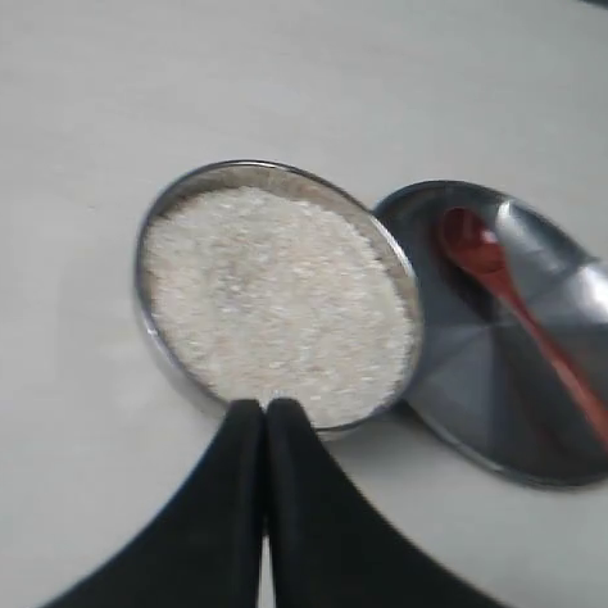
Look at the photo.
How deep is the bowl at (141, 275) relative to the fingertips, in the gripper's pointing direction? Tell me briefly.
145 mm more.
Tell the distance of the fingers tips to the spoon. Tell me briefly.
About 323 mm from the spoon.
L/R offset to the flat steel plate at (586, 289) from the tips? Tell me briefly.
Probably 216 mm right.
In the direction the gripper is pointing, how far off is the flat steel plate? Tell me briefly.
That'd be 291 mm.
how much to nudge the hand left or right for the bowl
Tell me briefly.
For the bowl: 50 mm left.
